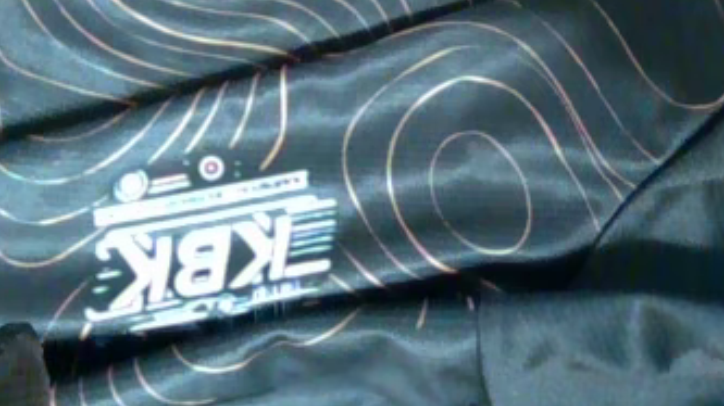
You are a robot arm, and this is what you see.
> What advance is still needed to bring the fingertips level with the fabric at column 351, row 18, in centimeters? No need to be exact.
13 cm
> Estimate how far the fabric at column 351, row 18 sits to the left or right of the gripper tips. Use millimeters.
left: 11 mm
